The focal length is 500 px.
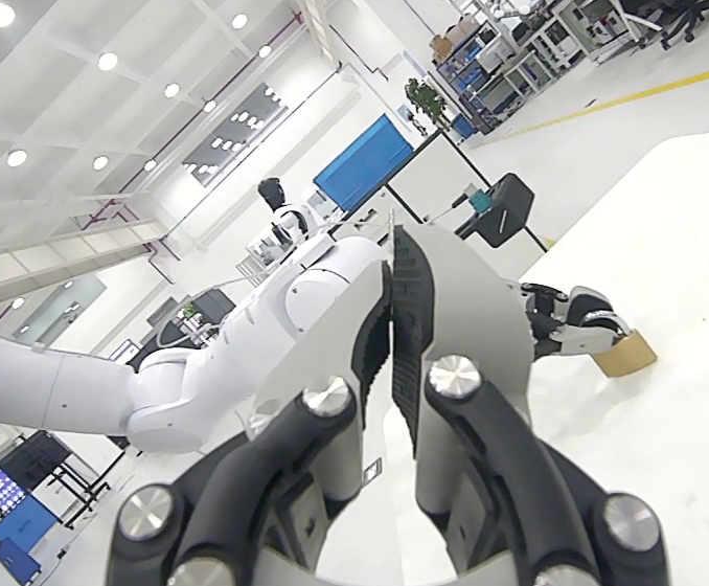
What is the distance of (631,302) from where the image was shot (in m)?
0.483

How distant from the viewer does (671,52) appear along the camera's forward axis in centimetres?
362.9

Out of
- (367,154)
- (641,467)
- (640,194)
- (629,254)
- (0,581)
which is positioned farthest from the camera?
(367,154)

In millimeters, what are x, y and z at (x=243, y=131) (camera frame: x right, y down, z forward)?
(-1362, -2057, 6202)

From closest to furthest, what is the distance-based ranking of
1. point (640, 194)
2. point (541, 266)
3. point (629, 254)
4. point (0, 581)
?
point (0, 581)
point (629, 254)
point (640, 194)
point (541, 266)

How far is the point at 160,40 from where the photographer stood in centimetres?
481.7

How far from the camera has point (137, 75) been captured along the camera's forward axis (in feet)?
16.162

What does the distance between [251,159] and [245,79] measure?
1.090 m

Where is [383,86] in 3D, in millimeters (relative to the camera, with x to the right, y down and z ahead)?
(400, -2548, 5950)

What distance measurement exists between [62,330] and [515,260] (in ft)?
17.959

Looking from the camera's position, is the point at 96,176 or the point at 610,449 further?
the point at 96,176

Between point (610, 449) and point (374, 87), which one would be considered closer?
point (610, 449)

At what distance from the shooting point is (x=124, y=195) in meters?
6.157

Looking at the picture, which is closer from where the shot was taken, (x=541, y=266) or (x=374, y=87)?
(x=541, y=266)

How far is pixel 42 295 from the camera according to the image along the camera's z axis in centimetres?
578.4

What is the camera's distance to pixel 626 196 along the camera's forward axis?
65.5 cm

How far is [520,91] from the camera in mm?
5986

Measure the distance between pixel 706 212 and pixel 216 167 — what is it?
628.7 cm

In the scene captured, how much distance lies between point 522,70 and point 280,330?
6.546 m

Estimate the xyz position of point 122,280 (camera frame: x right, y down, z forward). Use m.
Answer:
(-2.722, -0.153, 5.950)

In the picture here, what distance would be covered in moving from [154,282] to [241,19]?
10.685 ft

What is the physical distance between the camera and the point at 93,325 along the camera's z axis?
19.256 feet

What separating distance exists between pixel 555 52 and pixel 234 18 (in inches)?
151.15
